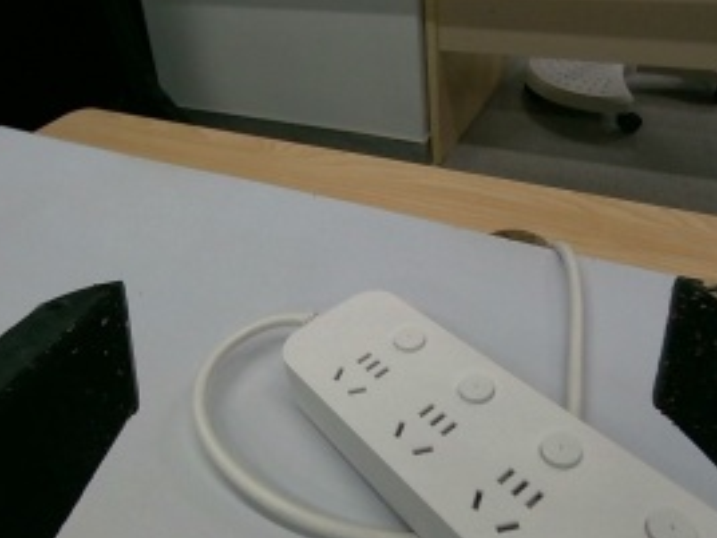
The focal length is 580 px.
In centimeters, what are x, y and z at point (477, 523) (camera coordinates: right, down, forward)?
(4.0, 8.6, 19.6)

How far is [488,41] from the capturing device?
1.423 metres

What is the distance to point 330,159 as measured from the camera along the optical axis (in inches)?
20.80

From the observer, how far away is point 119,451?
282 millimetres

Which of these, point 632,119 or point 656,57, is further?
point 632,119

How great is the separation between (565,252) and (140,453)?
0.258m

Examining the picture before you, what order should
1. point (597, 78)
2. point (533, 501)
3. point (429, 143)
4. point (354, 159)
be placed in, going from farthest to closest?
point (597, 78) > point (429, 143) > point (354, 159) > point (533, 501)

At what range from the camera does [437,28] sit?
145.4cm

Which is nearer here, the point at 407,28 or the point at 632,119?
the point at 407,28

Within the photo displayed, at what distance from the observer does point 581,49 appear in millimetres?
1340

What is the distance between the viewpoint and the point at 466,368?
0.252 m

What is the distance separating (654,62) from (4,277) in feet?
4.392

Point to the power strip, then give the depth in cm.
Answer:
[509,459], 21.3 cm

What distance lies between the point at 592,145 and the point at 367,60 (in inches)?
27.66

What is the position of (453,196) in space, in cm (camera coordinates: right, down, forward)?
(7.4, -5.6, 45.6)

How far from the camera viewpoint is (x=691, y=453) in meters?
0.248

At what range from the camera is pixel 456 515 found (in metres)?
0.200

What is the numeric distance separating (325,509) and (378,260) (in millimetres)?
168
